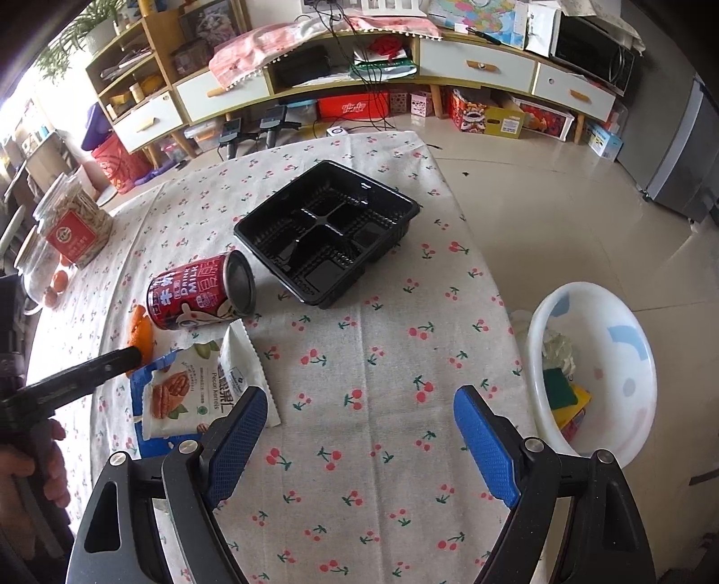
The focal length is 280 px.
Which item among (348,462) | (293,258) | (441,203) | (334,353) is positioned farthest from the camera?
(441,203)

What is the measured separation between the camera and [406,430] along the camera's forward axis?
165mm

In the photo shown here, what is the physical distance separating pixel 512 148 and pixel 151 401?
1212 mm

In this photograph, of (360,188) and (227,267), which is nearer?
(227,267)

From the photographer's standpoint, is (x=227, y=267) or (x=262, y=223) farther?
(x=262, y=223)

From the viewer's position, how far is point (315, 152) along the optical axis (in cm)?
29.8

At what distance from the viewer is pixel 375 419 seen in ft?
0.558

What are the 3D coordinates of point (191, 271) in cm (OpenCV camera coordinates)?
(-12.5, -3.3, 17.5)

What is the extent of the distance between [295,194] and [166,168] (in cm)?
130.7

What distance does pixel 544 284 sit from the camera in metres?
0.554

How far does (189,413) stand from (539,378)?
0.828 ft

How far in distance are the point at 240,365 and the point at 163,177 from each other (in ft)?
4.368

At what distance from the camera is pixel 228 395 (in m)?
0.178

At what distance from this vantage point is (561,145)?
0.843 metres

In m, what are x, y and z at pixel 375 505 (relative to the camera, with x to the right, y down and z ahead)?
(0.009, 0.118, 0.145)

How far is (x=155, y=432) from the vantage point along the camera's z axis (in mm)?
130

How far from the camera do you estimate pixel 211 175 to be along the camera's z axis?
309 millimetres

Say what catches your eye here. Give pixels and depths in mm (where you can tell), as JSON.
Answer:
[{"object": "table", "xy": [360, 360], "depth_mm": 188}, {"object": "nut packet", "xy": [189, 395], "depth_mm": 164}, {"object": "black compartment tray", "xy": [328, 234], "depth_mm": 213}, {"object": "basin", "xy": [629, 315]}]
